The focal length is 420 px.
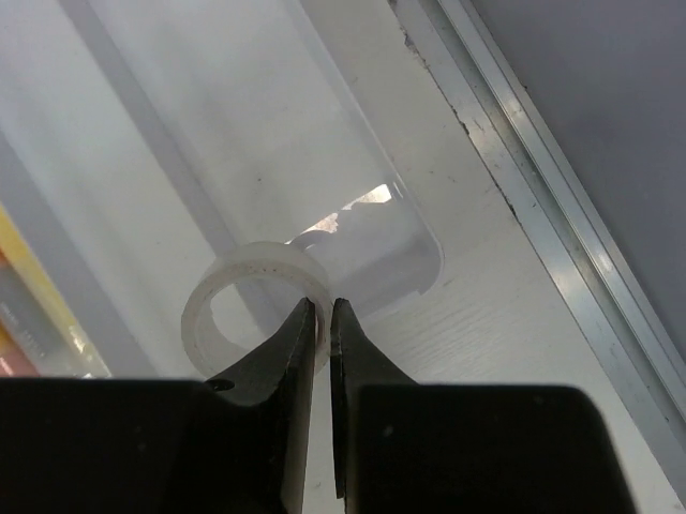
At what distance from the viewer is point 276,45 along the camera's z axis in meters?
0.223

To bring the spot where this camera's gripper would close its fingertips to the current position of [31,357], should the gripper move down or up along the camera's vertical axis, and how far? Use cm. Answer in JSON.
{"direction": "down", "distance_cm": 3.6}

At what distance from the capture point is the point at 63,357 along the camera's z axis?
0.232 metres

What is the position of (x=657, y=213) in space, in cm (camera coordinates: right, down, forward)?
(15.8, -2.5, 20.9)

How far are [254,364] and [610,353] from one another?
9.24 inches

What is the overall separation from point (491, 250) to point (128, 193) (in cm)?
20.4

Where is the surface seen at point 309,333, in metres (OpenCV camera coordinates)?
(-0.010, 0.021, 0.126)

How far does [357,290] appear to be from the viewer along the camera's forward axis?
0.767ft

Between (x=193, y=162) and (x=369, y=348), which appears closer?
(x=369, y=348)

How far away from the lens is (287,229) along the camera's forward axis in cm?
23.0

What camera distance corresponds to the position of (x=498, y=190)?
229 mm

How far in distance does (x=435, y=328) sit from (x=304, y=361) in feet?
0.449

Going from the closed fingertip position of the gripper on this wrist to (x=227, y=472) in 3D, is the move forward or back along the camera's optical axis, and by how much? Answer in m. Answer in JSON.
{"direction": "back", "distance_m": 0.096}

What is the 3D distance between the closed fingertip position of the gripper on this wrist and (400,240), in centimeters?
9.3

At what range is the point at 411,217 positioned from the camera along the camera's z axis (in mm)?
229

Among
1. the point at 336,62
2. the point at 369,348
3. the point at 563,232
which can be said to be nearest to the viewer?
the point at 369,348

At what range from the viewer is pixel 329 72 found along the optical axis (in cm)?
22.3

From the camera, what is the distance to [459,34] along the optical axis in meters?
0.240

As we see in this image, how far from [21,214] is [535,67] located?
0.975ft

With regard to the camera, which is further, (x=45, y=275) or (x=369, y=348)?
(x=45, y=275)

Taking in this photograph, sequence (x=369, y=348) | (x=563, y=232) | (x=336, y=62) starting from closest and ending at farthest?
(x=369, y=348) → (x=336, y=62) → (x=563, y=232)

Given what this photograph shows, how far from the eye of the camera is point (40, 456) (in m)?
0.030

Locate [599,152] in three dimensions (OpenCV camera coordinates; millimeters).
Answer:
(136, -59, 220)

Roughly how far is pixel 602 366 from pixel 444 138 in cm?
16.0

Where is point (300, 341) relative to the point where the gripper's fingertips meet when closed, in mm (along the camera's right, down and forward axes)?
(-5, 4, -40)

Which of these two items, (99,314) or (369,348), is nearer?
(369,348)
